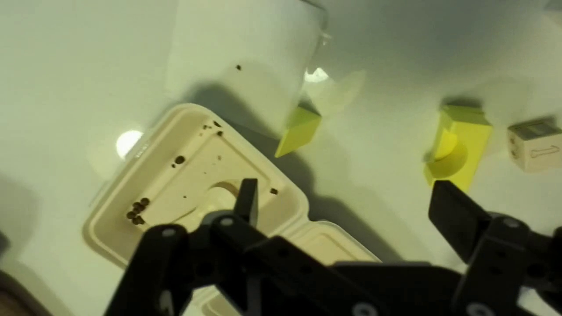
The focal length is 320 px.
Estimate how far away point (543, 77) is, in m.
0.26
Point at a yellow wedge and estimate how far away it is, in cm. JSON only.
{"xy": [300, 132], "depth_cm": 28.3}
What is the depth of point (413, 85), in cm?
27.9
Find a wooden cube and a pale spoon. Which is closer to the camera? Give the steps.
Wooden cube: at (538, 147), depth ≈ 25.7 cm
Pale spoon: at (219, 200), depth ≈ 35.0 cm
Comparison: 25.7 < 35.0
Answer: wooden cube
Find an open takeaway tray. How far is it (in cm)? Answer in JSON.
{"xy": [197, 152], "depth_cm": 34.2}
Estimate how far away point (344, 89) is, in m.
0.29
